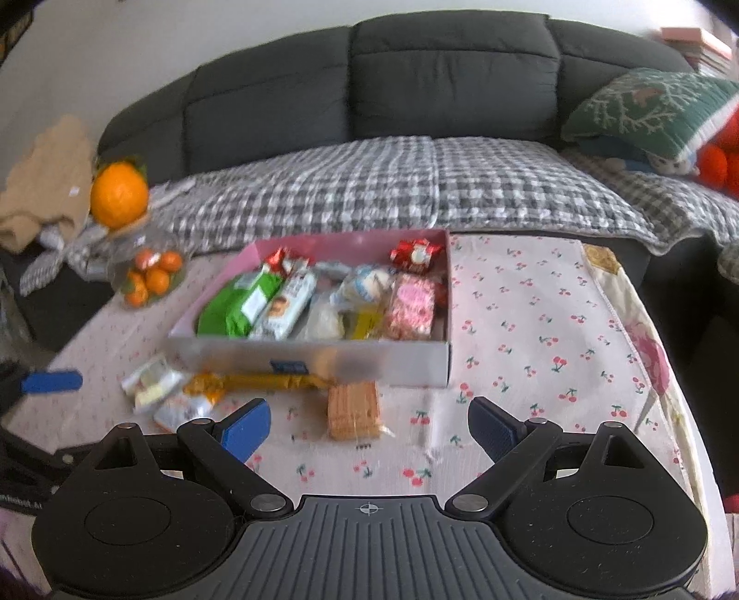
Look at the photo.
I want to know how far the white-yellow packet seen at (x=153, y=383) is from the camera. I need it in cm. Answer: 27.5 centimetres
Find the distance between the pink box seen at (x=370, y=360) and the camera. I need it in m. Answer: 0.248 metres
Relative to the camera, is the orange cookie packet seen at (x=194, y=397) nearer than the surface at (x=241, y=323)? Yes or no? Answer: yes
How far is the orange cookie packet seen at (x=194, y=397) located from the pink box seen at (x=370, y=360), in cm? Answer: 15.7 centimetres
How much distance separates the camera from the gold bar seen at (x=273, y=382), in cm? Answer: 26.4 centimetres
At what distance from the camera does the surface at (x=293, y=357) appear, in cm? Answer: 26.0 centimetres
